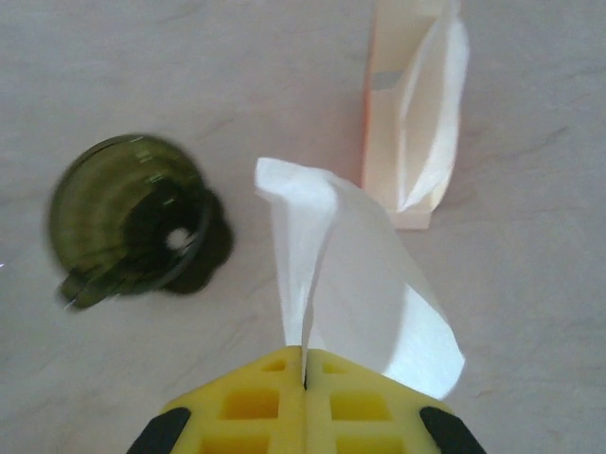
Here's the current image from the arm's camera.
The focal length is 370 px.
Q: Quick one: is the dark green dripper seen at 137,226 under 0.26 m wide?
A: yep
